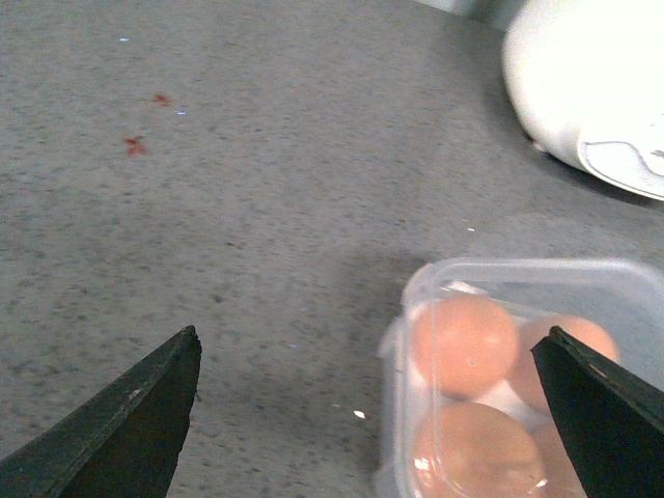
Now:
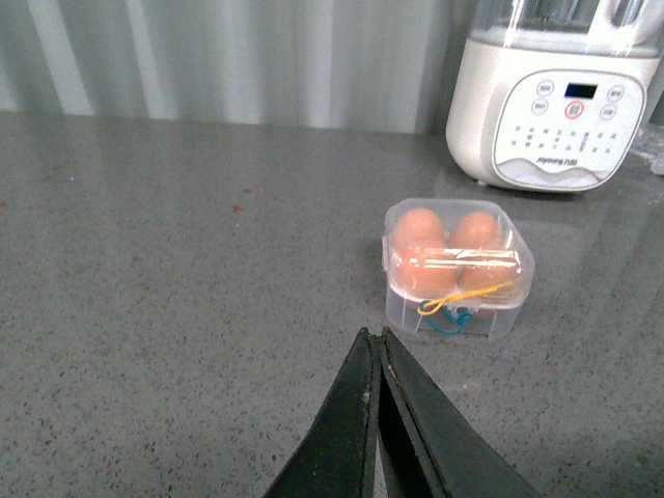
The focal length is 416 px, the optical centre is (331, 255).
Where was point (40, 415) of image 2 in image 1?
out of view
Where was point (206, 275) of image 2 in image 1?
[34, 345]
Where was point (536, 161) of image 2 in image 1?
[649, 153]
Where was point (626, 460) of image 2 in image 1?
out of view
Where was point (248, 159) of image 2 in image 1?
[181, 16]
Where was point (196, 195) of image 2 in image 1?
[63, 94]
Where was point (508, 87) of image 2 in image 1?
out of view
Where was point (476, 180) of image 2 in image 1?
[533, 140]
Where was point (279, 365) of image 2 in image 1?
out of view
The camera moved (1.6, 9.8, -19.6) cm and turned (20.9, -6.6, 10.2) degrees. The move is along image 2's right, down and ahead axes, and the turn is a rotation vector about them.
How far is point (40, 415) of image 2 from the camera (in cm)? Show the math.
Match in image 1: out of view, so can't triangulate
Depth: about 22.5 cm
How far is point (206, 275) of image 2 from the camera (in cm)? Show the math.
Match in image 1: (34, 345)
Lens distortion: small
Corrected for the turn = (34, 345) rotated by (-20.9, 6.6, -10.2) degrees = (92, 568)
Shift in y = 568 - 275 = 293 px
Pixels from centre = 568 - 255 = 313 px
Depth = (focal length * move down - pixels from centre * move ahead) / shift = (416 * 9.8 - 313 * (-19.6)) / 293 = (4076.8 - (-6134.8)) / 293 = 10211.6 / 293 = 34.9 cm
